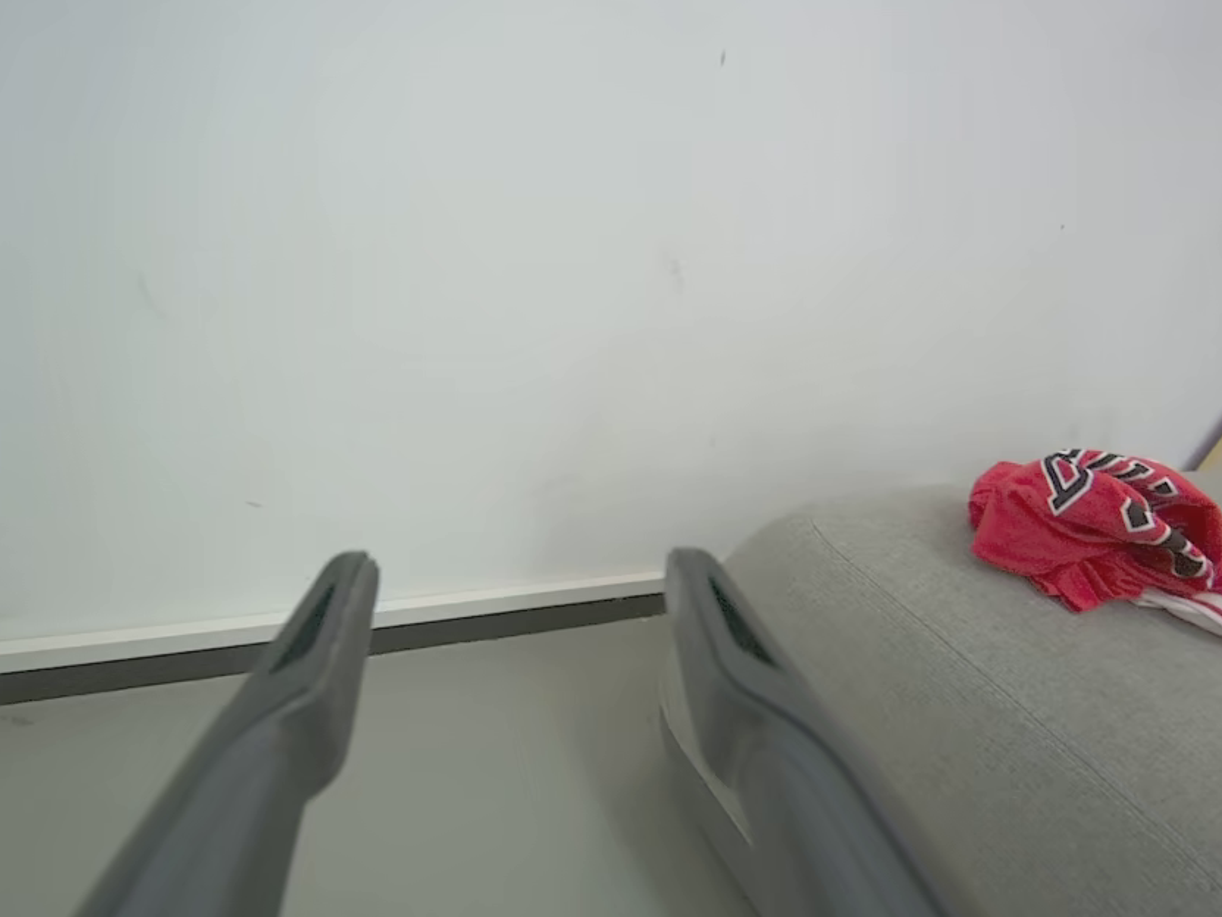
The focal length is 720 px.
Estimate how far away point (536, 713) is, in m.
0.754
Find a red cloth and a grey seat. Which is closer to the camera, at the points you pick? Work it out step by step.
Red cloth: at (1094, 520), depth ~ 42.4 cm
Grey seat: at (1172, 792), depth ~ 35.6 cm
Comparison: 35.6 < 42.4
Closer to the camera: grey seat
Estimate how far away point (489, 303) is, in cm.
59.5
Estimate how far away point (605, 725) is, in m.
0.761
